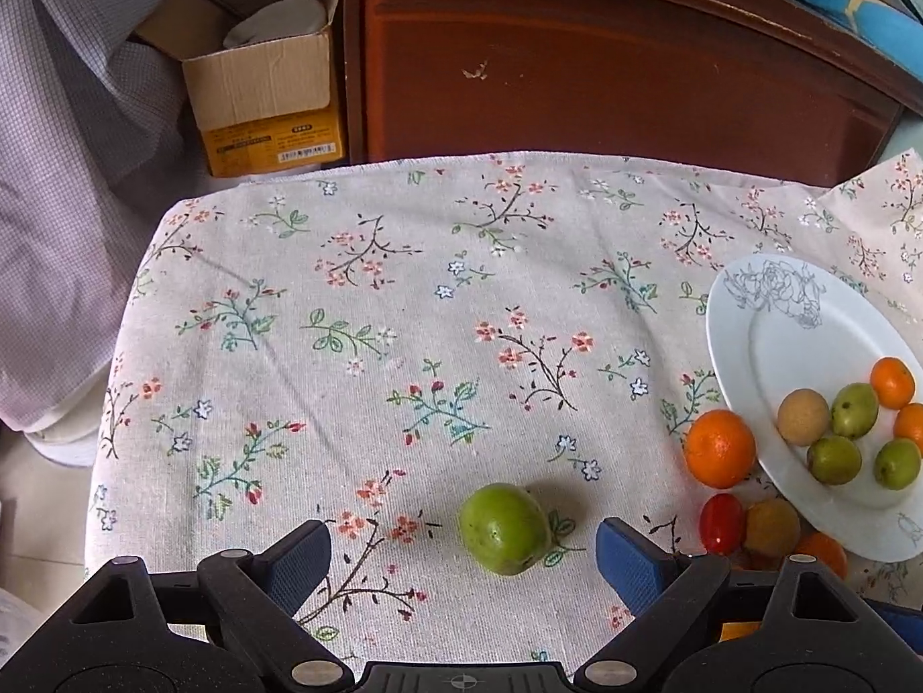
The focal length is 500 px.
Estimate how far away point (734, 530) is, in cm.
17.8
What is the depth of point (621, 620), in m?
0.173
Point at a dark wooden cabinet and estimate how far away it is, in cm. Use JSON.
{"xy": [599, 77], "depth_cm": 25.6}
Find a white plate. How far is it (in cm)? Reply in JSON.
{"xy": [793, 339], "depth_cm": 25.4}
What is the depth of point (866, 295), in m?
0.285
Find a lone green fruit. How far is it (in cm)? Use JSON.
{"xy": [503, 538], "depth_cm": 16.1}
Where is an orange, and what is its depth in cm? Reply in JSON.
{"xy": [720, 448], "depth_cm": 18.7}
